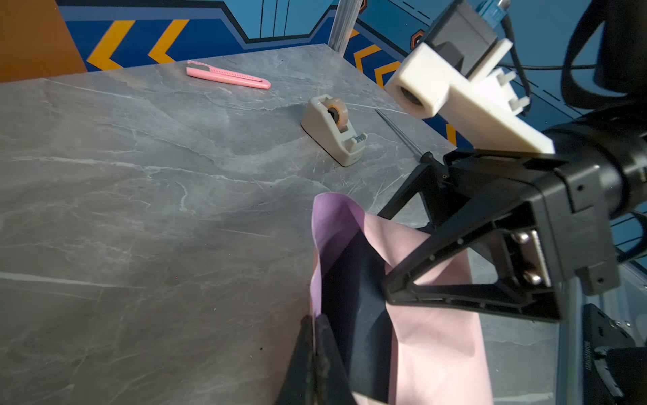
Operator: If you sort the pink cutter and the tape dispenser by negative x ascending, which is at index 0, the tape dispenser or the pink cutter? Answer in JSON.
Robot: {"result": "the tape dispenser"}
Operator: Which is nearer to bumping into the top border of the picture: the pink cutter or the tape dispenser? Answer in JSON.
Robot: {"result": "the pink cutter"}
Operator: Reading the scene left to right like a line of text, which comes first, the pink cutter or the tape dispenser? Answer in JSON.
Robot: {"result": "the pink cutter"}
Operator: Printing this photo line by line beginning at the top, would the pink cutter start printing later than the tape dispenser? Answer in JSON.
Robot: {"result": "no"}
